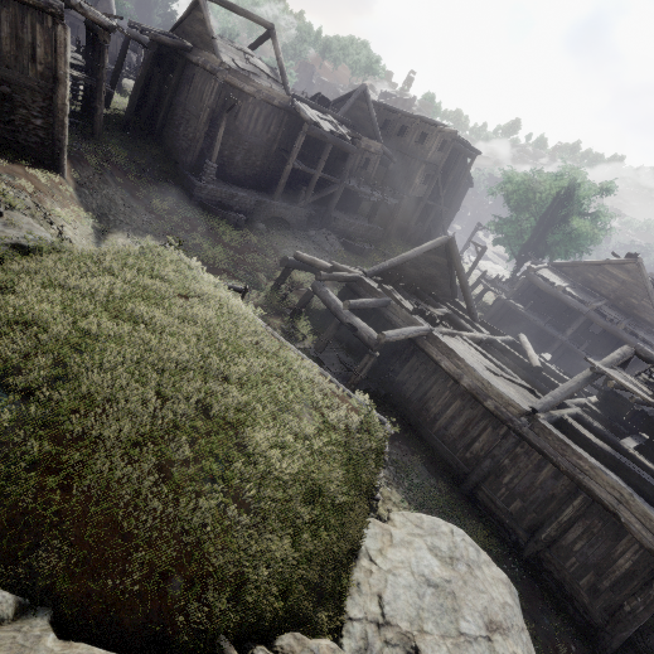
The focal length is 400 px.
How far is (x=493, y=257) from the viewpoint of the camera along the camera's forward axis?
7547 cm

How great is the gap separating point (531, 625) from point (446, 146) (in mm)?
33721

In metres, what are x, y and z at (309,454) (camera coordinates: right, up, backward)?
(-0.35, -2.38, -7.54)

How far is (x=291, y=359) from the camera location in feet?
31.6

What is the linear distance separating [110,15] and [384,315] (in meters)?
20.5

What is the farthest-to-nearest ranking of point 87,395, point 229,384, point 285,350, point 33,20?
point 33,20 > point 285,350 > point 229,384 > point 87,395

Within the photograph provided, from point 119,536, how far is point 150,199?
18.9 metres

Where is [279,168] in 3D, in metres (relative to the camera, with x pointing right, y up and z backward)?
(-3.31, 10.77, -27.16)

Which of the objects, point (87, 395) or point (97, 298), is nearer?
point (87, 395)

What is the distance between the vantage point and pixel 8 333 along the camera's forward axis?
6.49 metres

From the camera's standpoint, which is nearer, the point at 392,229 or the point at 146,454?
the point at 146,454

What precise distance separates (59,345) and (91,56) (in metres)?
22.4

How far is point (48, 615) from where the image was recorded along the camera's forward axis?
449cm

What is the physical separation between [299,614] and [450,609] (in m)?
4.01

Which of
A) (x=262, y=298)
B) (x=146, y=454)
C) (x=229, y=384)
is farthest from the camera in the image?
(x=262, y=298)

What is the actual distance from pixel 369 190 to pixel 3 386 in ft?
94.0

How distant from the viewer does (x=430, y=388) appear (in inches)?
624

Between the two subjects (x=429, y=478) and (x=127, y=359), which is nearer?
(x=127, y=359)

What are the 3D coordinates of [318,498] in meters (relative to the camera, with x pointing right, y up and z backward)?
(-0.18, -3.07, -7.22)

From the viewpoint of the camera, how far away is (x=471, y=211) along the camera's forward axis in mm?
79191

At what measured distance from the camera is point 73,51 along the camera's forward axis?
957 inches

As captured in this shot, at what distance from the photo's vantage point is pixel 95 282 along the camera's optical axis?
8127 millimetres

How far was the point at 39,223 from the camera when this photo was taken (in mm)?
11740
